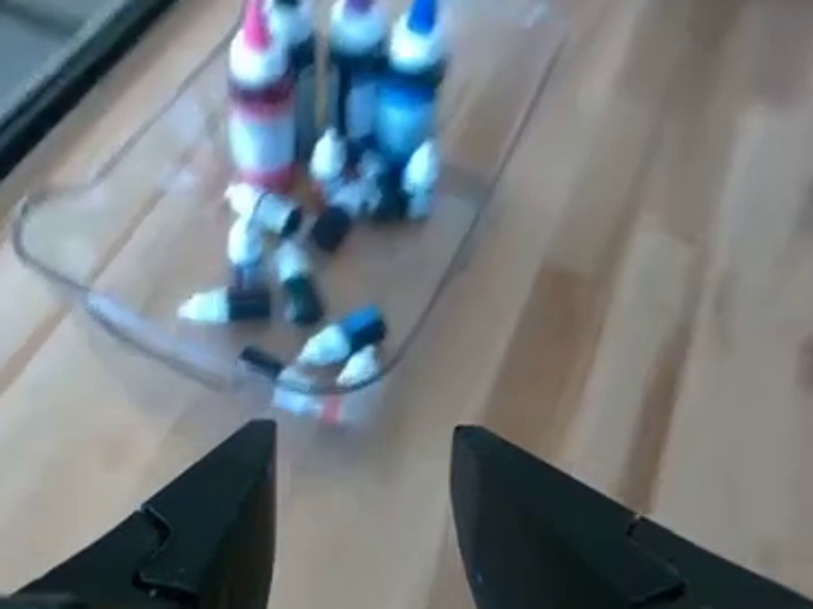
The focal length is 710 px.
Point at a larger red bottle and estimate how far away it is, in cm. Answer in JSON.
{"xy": [260, 78], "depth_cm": 36.3}
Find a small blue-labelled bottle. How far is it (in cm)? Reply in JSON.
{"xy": [418, 58], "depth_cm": 36.8}
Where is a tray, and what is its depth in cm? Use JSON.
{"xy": [119, 234], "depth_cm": 42.1}
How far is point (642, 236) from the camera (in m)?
0.423
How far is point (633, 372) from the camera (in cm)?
37.2
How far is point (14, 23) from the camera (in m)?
1.971
